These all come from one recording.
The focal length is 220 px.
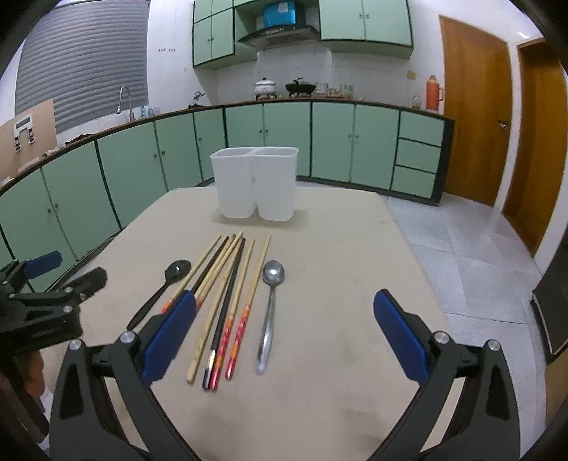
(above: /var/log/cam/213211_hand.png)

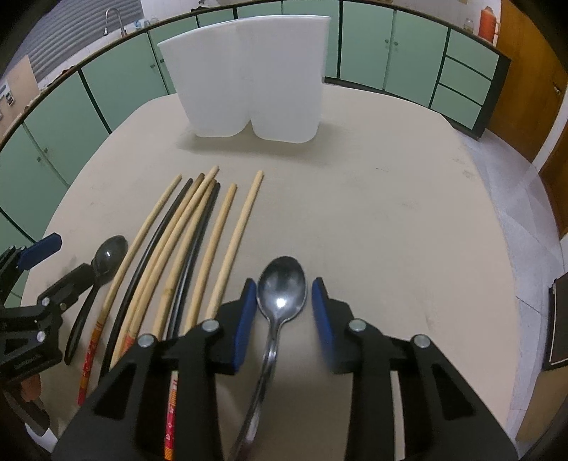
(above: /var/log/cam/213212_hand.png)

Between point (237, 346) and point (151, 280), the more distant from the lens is point (151, 280).
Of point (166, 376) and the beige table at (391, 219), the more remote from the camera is the beige table at (391, 219).
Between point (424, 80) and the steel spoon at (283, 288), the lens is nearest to the steel spoon at (283, 288).
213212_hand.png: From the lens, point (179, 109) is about 0.27 m away.
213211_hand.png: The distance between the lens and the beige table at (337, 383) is 0.16 m.
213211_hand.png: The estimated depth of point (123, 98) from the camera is 1.31 m.
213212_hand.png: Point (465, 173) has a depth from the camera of 0.18 m.
